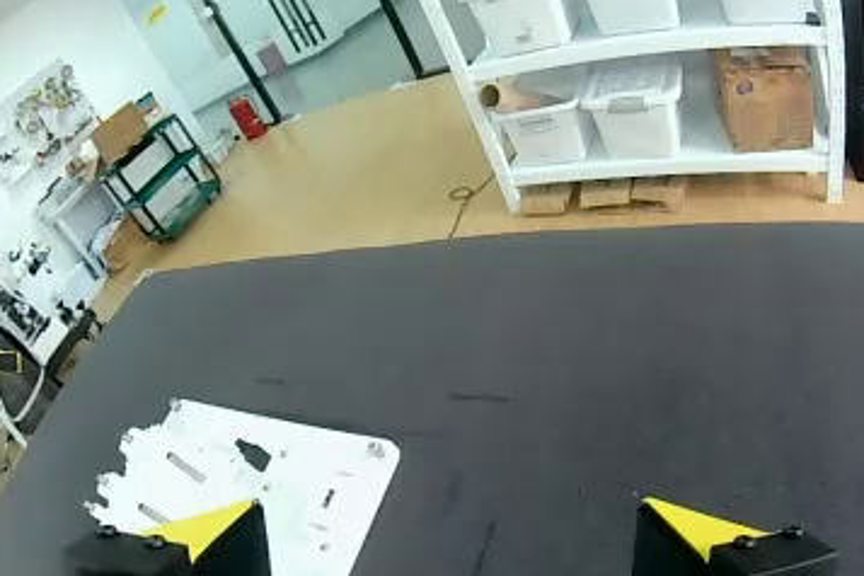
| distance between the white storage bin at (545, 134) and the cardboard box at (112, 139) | 111.4 inches |
